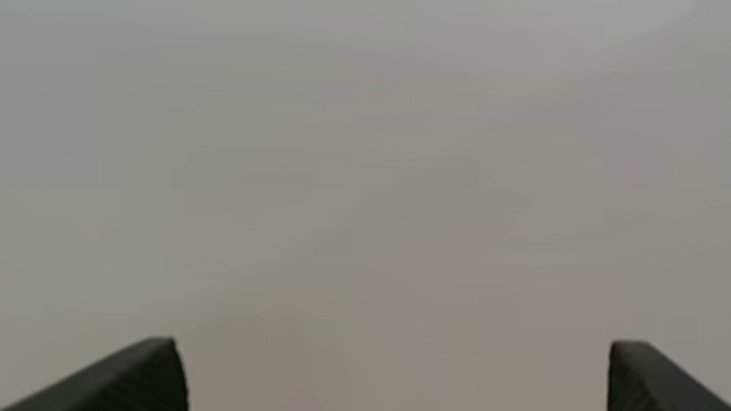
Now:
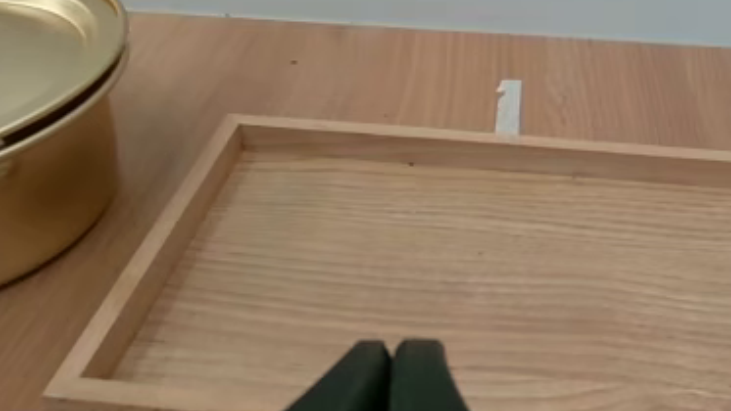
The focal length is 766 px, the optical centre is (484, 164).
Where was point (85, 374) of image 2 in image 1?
out of view
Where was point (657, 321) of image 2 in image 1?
out of view
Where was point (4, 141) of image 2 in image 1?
out of view
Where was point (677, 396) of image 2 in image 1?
out of view
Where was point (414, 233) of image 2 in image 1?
out of view
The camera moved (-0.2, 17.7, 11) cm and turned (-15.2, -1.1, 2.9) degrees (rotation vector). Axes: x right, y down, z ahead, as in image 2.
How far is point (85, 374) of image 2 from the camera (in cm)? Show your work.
Same point in image 1: out of view, so can't triangulate
Estimated depth ≈ 23.6 cm
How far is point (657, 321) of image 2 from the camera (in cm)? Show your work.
Same point in image 1: out of view, so can't triangulate
Estimated depth ≈ 28.1 cm
